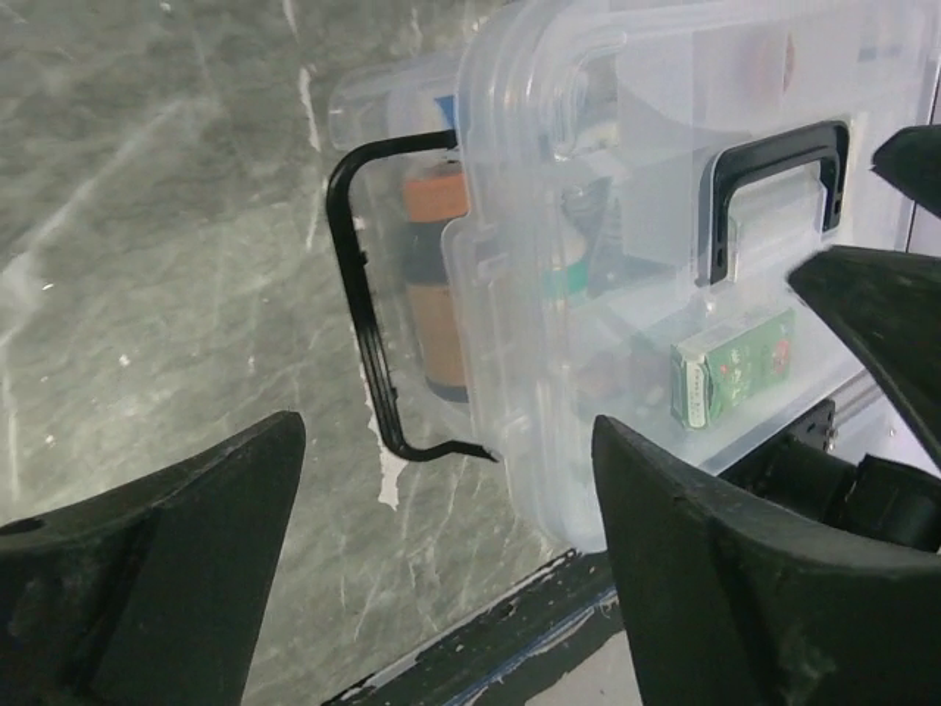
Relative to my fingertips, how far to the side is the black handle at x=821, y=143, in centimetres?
Right: 11.9 centimetres
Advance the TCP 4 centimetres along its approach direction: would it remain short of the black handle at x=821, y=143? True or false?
True
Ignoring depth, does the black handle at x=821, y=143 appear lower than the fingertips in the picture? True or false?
False
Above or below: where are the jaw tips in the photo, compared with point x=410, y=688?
Above
